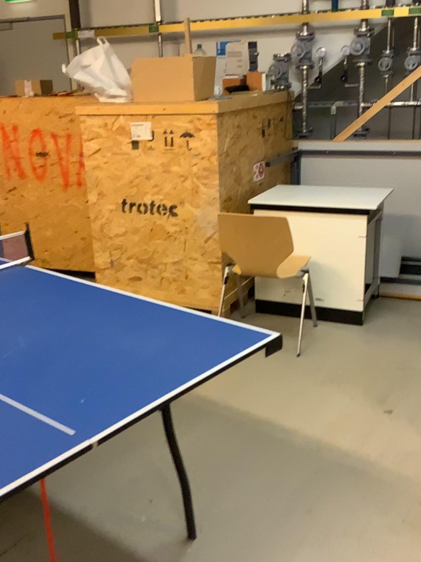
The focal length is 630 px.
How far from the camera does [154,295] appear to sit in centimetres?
423

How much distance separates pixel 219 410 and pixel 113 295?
958 millimetres

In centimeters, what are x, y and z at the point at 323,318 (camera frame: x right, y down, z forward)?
(73, 24, 407)

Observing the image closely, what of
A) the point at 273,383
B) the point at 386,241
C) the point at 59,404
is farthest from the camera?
the point at 386,241

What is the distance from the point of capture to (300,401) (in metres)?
3.07

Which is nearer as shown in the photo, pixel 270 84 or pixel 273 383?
pixel 273 383

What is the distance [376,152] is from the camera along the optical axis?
4.79 metres

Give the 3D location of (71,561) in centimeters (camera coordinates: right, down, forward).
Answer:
(-46, 92, 209)

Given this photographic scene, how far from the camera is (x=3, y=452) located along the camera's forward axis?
1.39 m

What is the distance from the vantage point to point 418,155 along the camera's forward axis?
4696 millimetres

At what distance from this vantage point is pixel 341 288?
12.7 feet

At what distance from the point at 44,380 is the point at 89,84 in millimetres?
2653

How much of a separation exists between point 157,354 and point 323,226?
7.33 ft

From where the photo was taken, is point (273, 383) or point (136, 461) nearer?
point (136, 461)

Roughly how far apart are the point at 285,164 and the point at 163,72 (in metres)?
1.25

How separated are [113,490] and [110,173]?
88.4 inches

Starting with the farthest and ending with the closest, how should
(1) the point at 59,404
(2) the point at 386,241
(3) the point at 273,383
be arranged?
(2) the point at 386,241 > (3) the point at 273,383 > (1) the point at 59,404

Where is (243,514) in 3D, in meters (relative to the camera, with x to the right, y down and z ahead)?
(0.12, 0.85, 2.30)

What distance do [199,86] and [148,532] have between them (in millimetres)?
2807

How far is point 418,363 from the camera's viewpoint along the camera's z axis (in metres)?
3.41

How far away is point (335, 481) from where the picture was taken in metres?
2.46

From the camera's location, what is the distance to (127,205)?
13.5ft

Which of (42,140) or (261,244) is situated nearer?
(261,244)
